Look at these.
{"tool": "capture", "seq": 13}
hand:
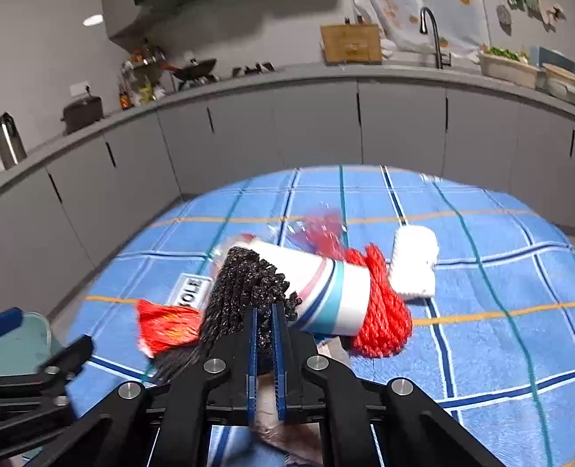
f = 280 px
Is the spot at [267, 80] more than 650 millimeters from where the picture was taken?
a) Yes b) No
a) Yes

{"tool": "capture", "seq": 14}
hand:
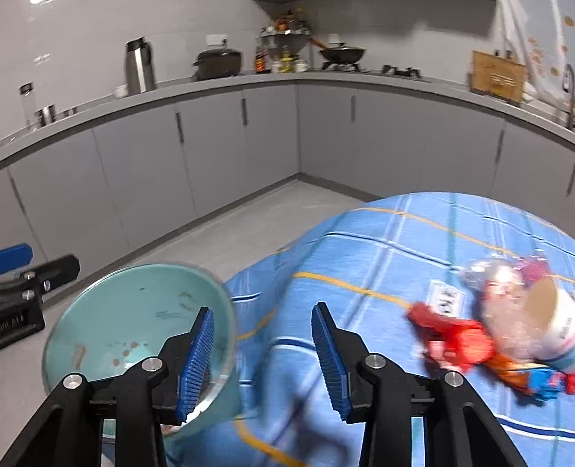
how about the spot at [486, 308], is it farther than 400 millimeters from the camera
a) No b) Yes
a) No

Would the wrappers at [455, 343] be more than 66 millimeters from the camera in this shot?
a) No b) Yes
b) Yes

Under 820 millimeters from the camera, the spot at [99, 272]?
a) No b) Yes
a) No

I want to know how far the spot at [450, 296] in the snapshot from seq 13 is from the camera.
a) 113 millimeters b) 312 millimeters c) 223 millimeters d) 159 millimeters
c) 223 millimeters

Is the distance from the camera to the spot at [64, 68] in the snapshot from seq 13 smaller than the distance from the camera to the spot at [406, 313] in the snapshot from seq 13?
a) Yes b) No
b) No

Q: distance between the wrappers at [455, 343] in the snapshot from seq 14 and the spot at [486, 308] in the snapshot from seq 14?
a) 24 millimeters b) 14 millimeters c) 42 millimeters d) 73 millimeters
d) 73 millimeters

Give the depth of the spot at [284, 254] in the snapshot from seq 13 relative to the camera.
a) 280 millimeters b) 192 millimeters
b) 192 millimeters

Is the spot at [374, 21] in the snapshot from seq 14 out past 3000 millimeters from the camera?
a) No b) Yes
a) No

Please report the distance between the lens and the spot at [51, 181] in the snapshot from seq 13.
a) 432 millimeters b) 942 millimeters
b) 942 millimeters

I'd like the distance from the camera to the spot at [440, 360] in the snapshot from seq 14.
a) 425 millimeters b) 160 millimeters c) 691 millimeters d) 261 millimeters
b) 160 millimeters

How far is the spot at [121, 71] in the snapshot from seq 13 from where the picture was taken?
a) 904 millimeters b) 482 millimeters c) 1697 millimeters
c) 1697 millimeters

